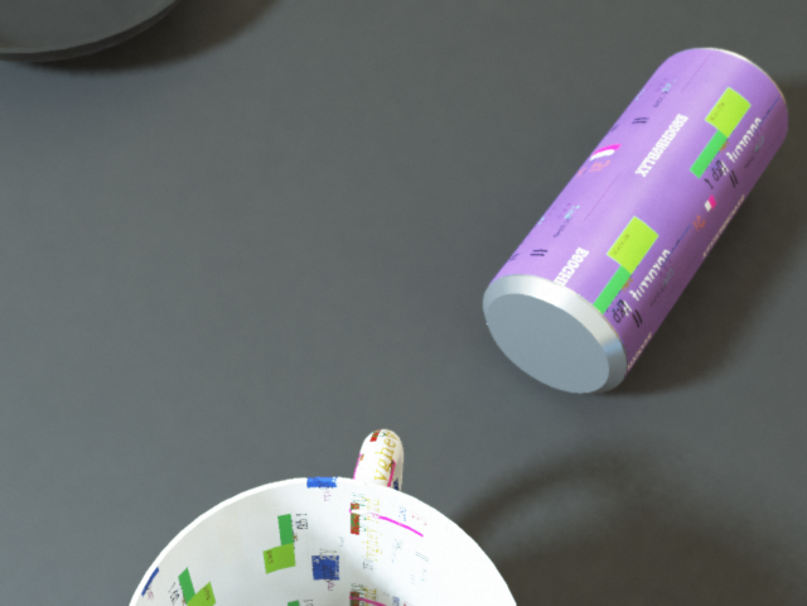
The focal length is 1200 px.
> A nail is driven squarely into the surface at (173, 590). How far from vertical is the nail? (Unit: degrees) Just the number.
90
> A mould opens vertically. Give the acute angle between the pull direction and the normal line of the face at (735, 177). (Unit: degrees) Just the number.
58
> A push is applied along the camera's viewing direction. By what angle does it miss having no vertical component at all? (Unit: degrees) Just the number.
55
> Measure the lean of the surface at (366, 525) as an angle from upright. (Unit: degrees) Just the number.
0
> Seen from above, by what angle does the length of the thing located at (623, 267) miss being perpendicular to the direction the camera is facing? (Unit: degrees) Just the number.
57
